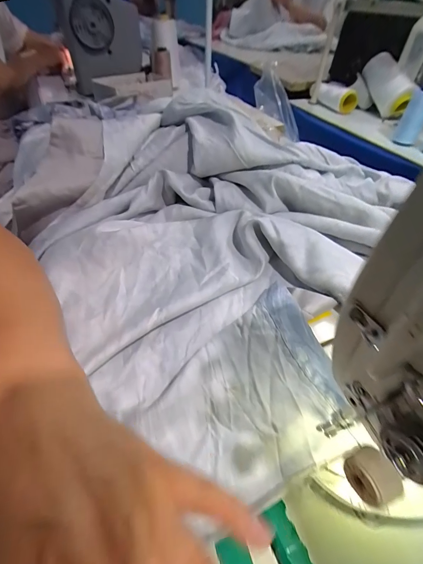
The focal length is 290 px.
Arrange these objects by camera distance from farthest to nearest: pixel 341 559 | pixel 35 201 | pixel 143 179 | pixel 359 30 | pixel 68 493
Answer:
pixel 359 30, pixel 143 179, pixel 35 201, pixel 341 559, pixel 68 493

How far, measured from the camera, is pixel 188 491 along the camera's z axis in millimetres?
137

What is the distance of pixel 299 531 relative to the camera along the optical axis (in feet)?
0.64

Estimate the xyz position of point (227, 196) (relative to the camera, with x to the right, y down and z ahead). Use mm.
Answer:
(22, -116, 398)

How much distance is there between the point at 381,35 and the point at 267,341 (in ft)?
3.27

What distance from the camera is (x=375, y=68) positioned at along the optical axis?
2.716ft

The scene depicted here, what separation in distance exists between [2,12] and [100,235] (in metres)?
1.18

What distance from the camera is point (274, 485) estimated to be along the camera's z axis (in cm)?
20.6

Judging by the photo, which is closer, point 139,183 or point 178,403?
point 178,403

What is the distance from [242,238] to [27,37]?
3.985 ft

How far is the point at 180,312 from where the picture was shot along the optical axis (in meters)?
0.30

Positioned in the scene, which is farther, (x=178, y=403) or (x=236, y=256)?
(x=236, y=256)

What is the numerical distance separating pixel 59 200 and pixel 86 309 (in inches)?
6.29

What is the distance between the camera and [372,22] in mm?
802

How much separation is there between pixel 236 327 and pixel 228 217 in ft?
0.54

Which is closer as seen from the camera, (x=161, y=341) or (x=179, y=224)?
(x=161, y=341)

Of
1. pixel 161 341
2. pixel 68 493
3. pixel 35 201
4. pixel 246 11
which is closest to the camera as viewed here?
pixel 68 493

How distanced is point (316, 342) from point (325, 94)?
34.02 inches

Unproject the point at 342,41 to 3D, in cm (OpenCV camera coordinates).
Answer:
(38.9, -71.0, 87.1)

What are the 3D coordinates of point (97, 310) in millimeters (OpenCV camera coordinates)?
(-122, 31, 315)

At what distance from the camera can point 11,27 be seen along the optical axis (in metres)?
0.99

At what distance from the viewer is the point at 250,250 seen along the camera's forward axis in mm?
358

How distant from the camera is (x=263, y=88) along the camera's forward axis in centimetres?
82.7
